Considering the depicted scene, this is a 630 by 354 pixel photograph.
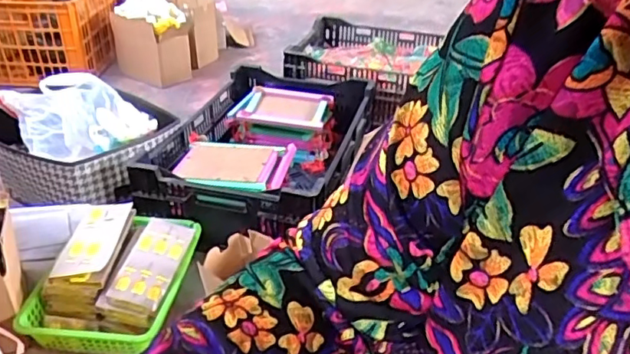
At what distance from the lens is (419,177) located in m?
0.270

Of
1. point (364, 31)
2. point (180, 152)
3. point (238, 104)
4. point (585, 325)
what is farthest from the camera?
point (364, 31)

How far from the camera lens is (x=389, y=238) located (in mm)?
292

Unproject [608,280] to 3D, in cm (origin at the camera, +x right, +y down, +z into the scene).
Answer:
(10.6, 3.7, 20.3)

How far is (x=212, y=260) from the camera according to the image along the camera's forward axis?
0.916 metres

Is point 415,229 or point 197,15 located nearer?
point 415,229

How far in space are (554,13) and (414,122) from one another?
84mm

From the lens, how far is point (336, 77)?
1594mm

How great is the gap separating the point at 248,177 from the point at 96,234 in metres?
0.331

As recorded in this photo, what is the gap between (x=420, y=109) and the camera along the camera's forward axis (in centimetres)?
27.6

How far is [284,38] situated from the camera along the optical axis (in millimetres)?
2562

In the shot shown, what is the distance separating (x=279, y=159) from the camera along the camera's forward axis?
1.186 meters

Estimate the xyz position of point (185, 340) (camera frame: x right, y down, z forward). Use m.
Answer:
(-0.067, 0.084, 0.290)

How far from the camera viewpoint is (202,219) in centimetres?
115.9

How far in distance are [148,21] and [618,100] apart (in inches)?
77.61

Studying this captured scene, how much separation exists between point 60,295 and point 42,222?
0.922 ft

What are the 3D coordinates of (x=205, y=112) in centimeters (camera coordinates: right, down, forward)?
(-28.5, -16.9, 147.0)

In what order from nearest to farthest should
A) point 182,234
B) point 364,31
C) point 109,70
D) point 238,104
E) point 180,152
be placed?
point 182,234, point 180,152, point 238,104, point 364,31, point 109,70

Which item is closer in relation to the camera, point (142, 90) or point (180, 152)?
point (180, 152)

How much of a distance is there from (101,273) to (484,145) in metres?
0.868

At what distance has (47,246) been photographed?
1190 millimetres

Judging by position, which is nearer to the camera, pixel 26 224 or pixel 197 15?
pixel 26 224

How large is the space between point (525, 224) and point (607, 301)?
43 millimetres
